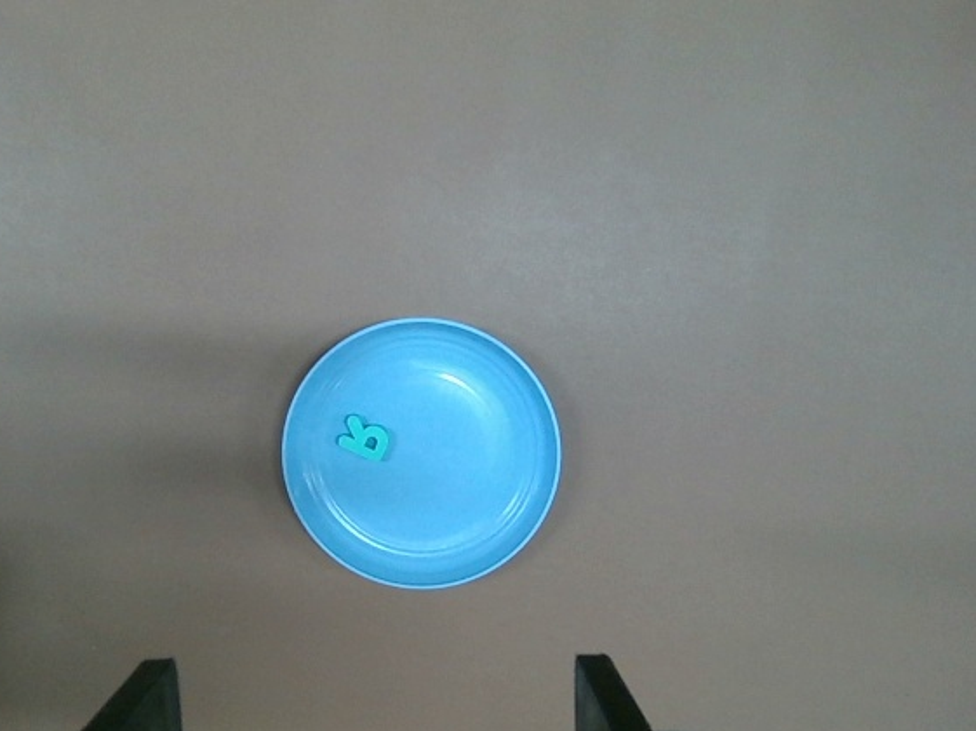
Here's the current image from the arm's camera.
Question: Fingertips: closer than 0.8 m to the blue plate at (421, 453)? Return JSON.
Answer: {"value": true}

